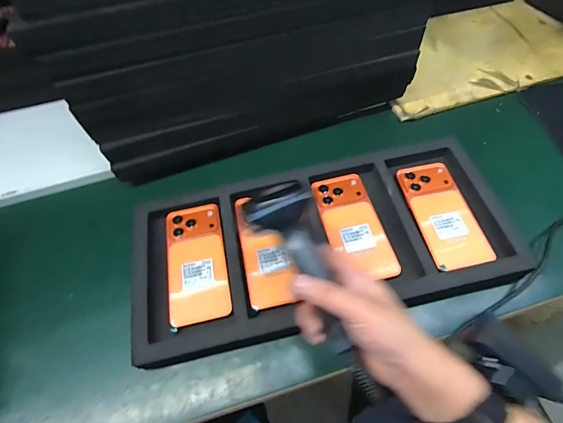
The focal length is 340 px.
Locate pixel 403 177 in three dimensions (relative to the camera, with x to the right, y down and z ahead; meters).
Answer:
(0.179, -0.050, 0.501)

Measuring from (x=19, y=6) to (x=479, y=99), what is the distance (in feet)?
2.184

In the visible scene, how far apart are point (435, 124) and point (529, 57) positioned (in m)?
0.264

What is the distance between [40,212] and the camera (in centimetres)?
54.8

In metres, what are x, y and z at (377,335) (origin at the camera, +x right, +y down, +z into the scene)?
(0.073, 0.094, 0.260)

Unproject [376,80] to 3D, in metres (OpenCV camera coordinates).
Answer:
(0.146, -0.203, 0.527)

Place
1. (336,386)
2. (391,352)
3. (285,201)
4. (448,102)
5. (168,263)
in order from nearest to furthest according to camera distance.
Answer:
(391,352) → (285,201) → (168,263) → (448,102) → (336,386)

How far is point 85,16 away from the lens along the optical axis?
393 mm

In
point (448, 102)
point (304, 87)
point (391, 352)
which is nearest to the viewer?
point (391, 352)

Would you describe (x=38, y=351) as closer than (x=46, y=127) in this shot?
Yes

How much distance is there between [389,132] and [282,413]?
33.85 inches

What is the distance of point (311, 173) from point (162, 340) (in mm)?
298

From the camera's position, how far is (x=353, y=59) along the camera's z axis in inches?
19.21

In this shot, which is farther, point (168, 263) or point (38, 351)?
point (38, 351)

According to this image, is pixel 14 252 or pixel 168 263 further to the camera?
pixel 14 252

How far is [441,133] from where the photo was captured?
568 mm

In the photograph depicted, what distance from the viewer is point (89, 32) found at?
40.6cm

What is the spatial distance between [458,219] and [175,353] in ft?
1.302

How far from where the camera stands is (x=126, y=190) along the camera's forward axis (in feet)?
1.781

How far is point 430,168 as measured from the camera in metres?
0.504

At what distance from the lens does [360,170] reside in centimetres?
50.8

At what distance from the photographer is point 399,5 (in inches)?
17.34

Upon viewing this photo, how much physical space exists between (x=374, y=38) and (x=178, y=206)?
14.23 inches
